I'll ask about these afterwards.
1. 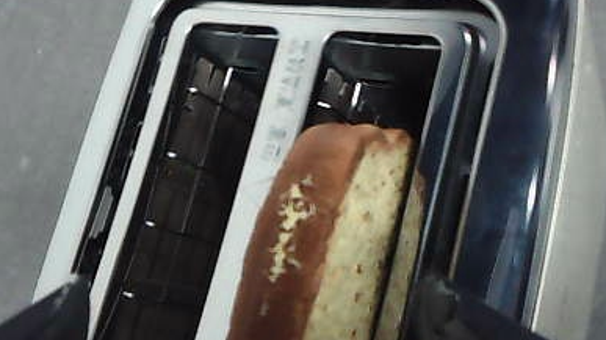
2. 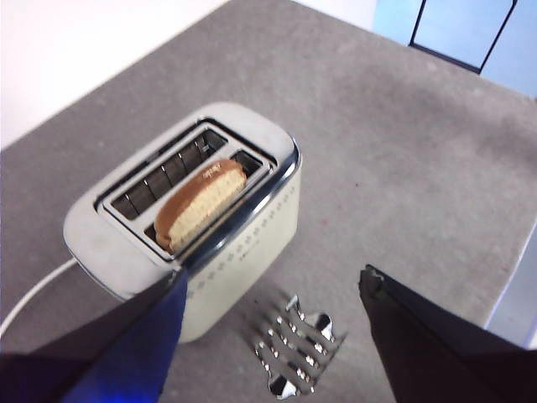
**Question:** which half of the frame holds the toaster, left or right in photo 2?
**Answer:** left

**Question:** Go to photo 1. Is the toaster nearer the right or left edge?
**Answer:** right

